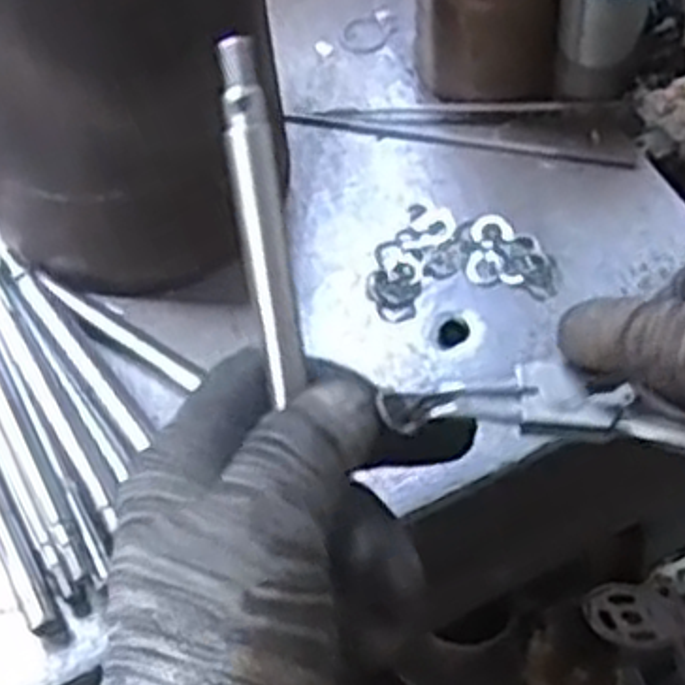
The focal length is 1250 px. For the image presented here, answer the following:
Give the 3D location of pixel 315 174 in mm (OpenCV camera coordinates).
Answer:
(-12, -74, 557)

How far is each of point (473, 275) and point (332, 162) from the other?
8.7 cm

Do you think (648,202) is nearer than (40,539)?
No

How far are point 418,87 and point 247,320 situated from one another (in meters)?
0.150

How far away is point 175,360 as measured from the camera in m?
0.497

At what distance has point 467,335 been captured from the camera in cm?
50.6

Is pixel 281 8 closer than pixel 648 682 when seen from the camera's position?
Yes

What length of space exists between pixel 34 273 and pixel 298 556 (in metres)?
0.255

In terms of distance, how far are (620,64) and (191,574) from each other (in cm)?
33.3

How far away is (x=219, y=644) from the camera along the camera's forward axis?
0.964ft

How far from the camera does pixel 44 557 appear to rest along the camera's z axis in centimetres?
45.0

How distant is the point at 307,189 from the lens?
21.77 inches

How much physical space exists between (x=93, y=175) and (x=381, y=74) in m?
0.175

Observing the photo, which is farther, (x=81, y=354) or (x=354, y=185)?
(x=354, y=185)

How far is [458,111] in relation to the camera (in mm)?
571

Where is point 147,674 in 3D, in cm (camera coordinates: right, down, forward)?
(-4.7, 8.0, 29.9)

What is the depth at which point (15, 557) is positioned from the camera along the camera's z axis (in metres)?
0.455

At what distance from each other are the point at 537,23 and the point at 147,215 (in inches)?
7.55

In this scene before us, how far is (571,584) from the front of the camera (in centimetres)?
73.9

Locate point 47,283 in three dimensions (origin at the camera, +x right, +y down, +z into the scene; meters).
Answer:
(-0.120, -0.024, 0.516)

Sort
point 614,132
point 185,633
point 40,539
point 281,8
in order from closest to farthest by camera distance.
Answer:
point 185,633 < point 40,539 < point 614,132 < point 281,8

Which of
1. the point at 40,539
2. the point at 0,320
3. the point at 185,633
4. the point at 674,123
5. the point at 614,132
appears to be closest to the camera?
the point at 185,633

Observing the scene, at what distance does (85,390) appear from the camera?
0.487 m
